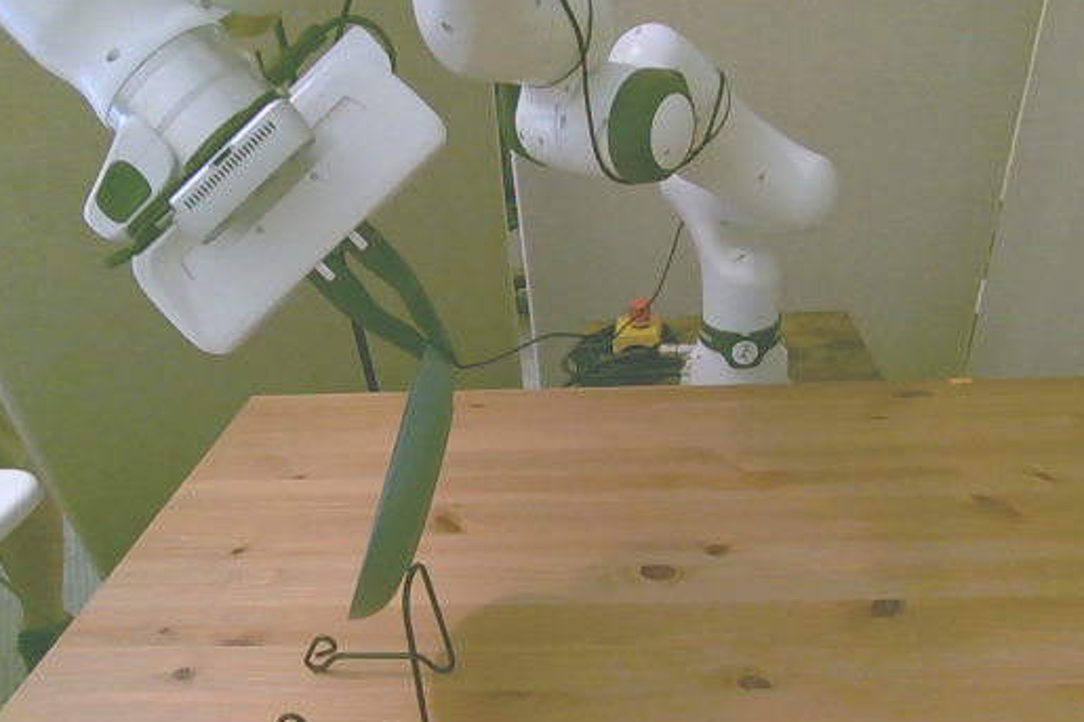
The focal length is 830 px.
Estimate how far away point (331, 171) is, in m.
0.480
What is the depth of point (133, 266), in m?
0.472
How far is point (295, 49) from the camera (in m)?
0.472
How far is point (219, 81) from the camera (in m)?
0.444
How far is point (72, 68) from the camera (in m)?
0.438
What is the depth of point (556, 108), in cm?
78.9
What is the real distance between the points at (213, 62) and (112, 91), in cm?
5.4
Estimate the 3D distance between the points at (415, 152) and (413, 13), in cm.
25.2
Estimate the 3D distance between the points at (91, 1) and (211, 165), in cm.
9.1
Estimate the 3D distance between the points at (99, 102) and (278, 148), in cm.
9.0
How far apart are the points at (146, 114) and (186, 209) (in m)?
0.051
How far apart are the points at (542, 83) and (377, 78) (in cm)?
33.6
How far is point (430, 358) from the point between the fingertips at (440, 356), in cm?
1.2
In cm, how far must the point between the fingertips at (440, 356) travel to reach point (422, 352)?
1.6
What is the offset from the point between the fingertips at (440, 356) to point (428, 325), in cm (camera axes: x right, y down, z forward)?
-0.4, -1.8, -1.7
